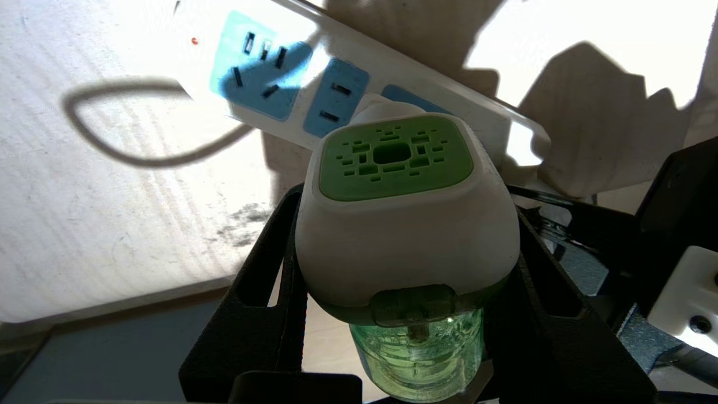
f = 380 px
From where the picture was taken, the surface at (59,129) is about 19 cm away.
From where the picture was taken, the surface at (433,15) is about 18 cm away.
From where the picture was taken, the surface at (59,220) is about 22 cm away.
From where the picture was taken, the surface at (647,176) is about 23 cm away.
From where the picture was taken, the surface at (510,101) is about 20 cm away.
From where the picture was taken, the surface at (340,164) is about 9 cm away.
